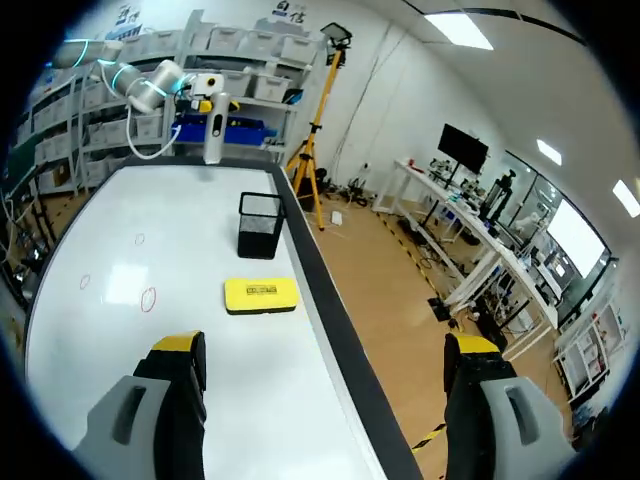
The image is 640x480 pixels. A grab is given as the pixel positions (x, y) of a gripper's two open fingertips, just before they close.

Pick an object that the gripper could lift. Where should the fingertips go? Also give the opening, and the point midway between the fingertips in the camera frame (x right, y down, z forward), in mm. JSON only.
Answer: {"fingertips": [[234, 222], [285, 223]], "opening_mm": 90, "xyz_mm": [-110, -37, 347]}

